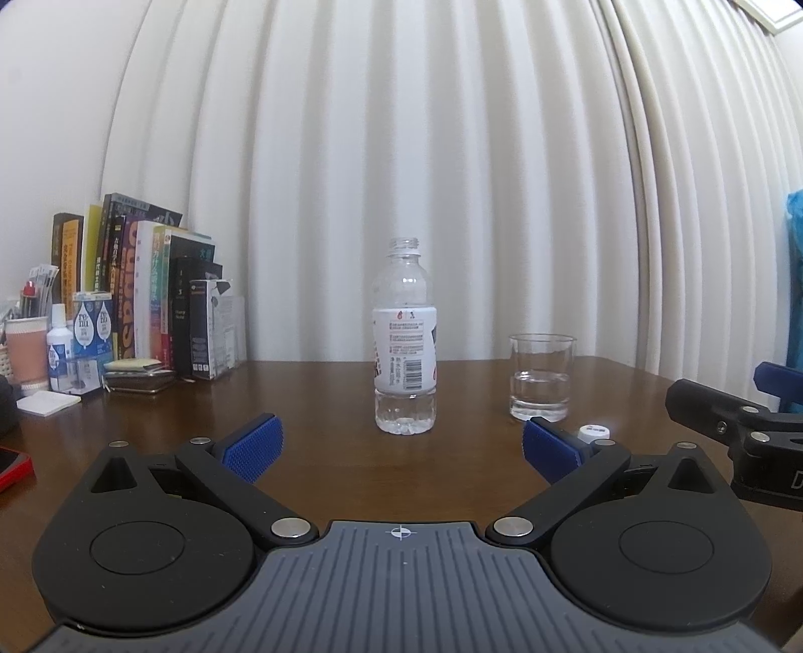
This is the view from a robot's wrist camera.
Operator: Please tell me the depth of the bottle at (405, 318) as seen from the camera. No need to be exact. Tell me briefly.
Robot: Close to 0.31 meters.
Operator: How much is the width of the bottle at (405, 318)? No need to be exact. Tell me briefly.
Robot: Around 0.05 meters, I'd say.
